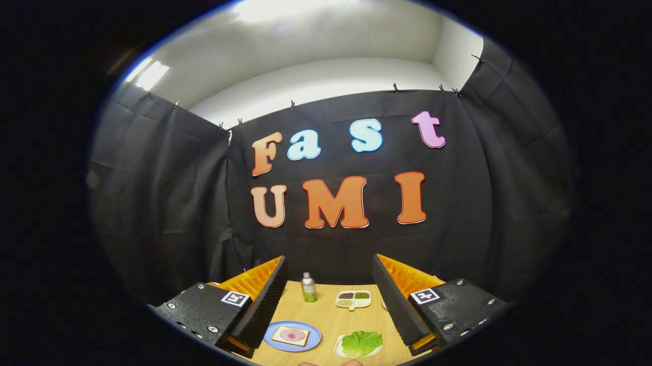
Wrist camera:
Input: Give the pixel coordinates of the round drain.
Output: round drain not visible
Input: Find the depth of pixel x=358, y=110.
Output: 40.6 inches
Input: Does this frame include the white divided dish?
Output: yes
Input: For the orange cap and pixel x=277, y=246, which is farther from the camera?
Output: orange cap not found
